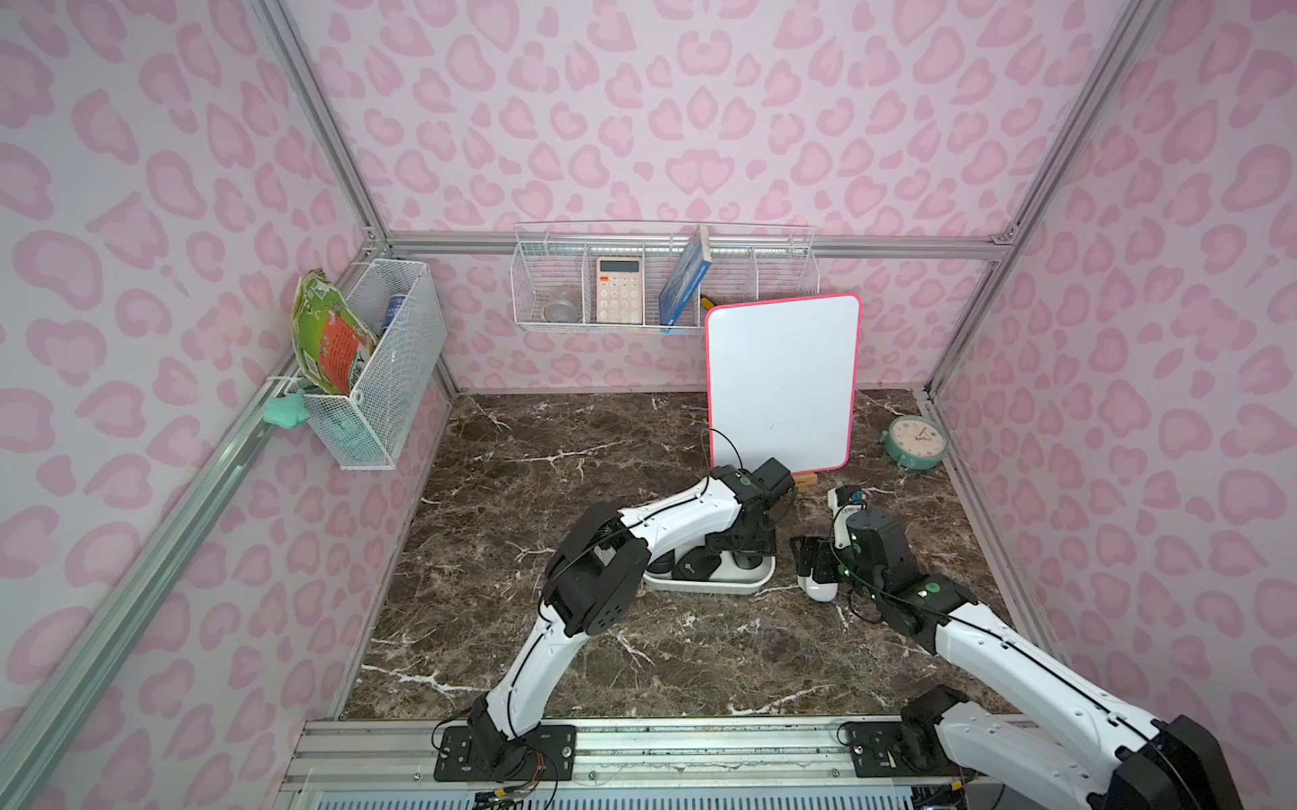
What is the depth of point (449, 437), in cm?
114.8
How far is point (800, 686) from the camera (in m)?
0.81
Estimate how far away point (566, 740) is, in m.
0.76
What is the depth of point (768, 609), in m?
0.89
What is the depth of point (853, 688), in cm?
80.7
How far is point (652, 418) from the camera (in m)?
1.18
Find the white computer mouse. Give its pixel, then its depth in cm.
(821, 592), 89.8 cm
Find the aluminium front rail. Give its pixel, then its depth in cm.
(796, 750), 76.3 cm
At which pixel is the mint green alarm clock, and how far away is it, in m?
(912, 443), 1.090 m
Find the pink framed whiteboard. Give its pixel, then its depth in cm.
(782, 381), 91.3 cm
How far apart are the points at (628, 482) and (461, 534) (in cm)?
34.5
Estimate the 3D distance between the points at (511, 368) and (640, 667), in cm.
74.8
